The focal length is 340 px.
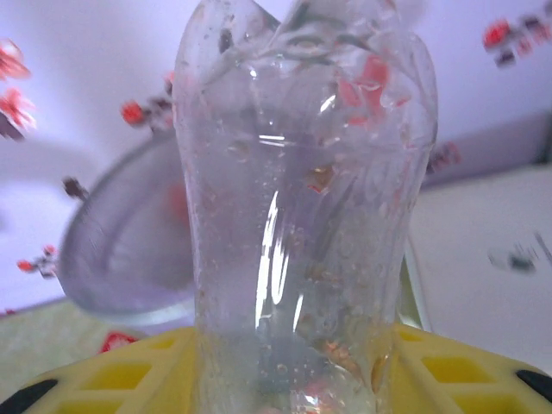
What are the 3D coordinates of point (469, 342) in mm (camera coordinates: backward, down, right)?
(-315, 128, 181)

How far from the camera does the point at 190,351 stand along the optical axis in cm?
8.0

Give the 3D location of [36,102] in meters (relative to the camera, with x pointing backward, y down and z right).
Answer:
(-0.427, -0.136, -0.311)

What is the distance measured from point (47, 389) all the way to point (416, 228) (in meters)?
0.418

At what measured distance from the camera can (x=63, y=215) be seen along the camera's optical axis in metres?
0.553

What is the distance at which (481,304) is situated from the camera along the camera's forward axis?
337 mm

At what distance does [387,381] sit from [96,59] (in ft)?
1.513

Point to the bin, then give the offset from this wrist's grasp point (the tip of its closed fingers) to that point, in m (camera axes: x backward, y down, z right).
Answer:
(129, 241), offset (-0.297, 0.004, -0.175)

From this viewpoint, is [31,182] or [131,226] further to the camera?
[31,182]

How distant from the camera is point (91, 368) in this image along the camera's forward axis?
68 millimetres

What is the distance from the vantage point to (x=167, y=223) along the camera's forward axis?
16.81 inches

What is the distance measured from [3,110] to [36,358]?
0.440m

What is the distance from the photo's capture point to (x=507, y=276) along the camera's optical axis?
1.139 ft

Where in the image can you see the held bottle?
[302,216]

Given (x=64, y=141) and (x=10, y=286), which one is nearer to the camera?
(x=64, y=141)

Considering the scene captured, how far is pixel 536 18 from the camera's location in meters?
0.412

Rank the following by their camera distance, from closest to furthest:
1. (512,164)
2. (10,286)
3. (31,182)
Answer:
1. (31,182)
2. (512,164)
3. (10,286)

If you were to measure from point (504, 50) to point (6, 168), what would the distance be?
2.335 ft

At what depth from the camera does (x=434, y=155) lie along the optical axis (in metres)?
0.539
